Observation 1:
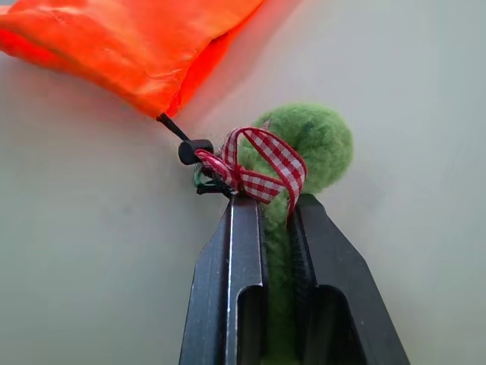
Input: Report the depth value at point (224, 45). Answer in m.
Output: 0.153m
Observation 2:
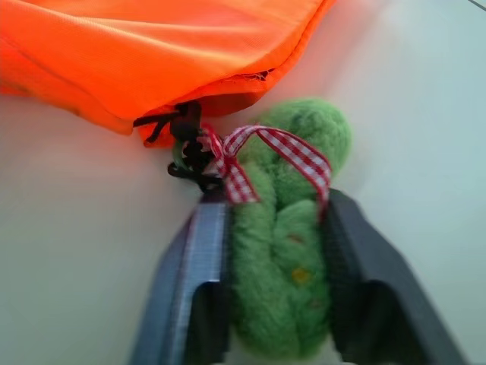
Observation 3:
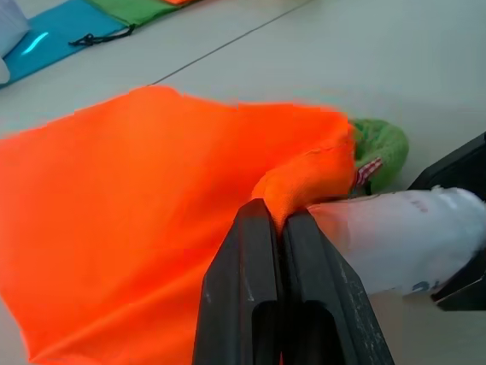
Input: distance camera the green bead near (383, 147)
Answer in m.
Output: 0.179m
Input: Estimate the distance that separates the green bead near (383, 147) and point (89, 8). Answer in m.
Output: 0.409m
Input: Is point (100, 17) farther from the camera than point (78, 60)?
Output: Yes
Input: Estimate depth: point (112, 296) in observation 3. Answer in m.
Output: 0.133m
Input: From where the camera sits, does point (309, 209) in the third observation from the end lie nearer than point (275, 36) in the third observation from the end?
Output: Yes
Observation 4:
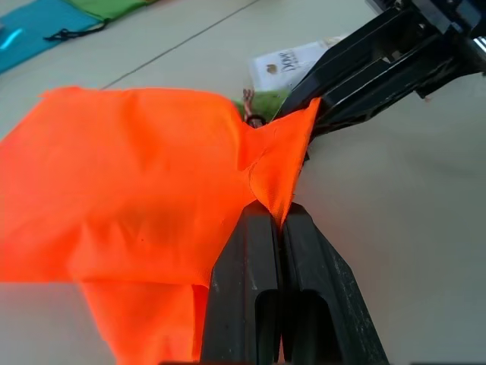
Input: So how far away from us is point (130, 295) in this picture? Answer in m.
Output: 0.127m
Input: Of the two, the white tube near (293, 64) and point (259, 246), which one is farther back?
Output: The white tube near (293, 64)
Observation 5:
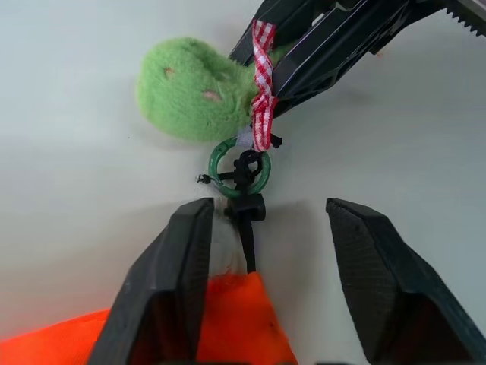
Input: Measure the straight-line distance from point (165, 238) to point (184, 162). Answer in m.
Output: 0.046m
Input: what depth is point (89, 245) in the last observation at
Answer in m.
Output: 0.094m
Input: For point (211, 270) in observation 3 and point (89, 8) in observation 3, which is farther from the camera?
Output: Point (89, 8) in observation 3
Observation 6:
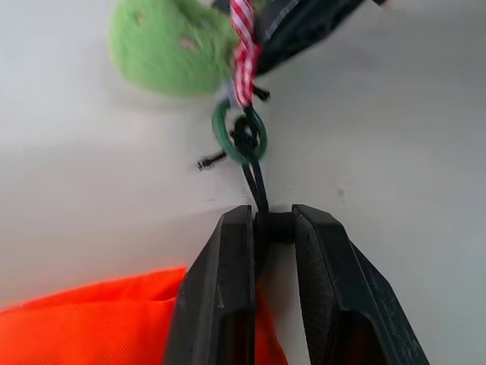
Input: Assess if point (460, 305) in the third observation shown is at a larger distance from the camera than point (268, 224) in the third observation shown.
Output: Yes
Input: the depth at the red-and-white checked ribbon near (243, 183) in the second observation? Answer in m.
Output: 0.083m
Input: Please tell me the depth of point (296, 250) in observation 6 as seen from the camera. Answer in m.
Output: 0.093m
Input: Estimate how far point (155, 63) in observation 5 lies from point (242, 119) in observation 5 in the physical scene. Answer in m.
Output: 0.033m
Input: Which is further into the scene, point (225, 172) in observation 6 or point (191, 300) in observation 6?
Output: Point (225, 172) in observation 6
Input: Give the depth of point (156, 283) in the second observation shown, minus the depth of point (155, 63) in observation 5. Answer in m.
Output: -0.032m
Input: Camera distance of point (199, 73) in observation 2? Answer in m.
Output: 0.091m
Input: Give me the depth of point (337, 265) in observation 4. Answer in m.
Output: 0.067m
